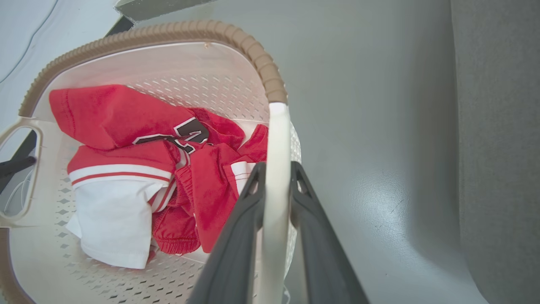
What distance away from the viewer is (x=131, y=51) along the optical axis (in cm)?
16.8

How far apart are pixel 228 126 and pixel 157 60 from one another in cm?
9.8

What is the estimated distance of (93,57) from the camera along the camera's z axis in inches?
6.84

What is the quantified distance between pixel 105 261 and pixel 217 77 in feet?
0.760

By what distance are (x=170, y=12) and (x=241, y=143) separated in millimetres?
685

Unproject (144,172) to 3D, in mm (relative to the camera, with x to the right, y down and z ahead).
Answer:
(-137, 22, 222)

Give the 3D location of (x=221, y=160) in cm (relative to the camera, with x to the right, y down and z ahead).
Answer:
(-5.5, 1.1, 23.5)

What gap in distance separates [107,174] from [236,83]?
168 mm

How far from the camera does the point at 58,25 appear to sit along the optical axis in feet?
2.094

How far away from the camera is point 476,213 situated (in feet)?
0.604

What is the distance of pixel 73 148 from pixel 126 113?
0.319 ft

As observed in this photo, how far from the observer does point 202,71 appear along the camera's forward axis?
0.608 ft

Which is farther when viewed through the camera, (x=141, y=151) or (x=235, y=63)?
(x=141, y=151)

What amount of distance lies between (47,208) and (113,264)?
0.099 m

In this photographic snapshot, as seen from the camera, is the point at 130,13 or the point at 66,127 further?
the point at 130,13

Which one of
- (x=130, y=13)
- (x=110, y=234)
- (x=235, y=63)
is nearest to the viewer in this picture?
(x=235, y=63)

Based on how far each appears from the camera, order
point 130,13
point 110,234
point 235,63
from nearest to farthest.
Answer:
point 235,63
point 110,234
point 130,13

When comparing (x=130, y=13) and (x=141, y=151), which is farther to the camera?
(x=130, y=13)

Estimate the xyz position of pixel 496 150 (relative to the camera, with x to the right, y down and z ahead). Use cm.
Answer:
(19.3, -0.1, 16.8)

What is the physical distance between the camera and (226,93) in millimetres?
210

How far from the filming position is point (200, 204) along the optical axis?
217 mm

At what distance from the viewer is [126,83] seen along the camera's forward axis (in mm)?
206

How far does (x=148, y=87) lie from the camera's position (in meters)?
0.213
